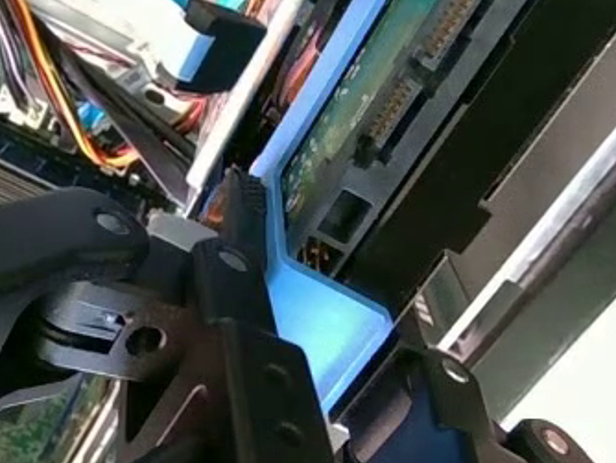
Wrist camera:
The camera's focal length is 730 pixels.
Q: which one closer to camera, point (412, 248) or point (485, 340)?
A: Point (412, 248).
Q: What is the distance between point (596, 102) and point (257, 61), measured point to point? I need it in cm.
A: 10.1 cm.
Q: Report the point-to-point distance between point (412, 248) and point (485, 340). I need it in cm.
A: 6.4 cm.
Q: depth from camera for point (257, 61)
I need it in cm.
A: 17.7 cm.
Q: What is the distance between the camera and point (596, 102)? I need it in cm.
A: 21.6 cm.
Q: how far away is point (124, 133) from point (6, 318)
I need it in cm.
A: 18.2 cm.
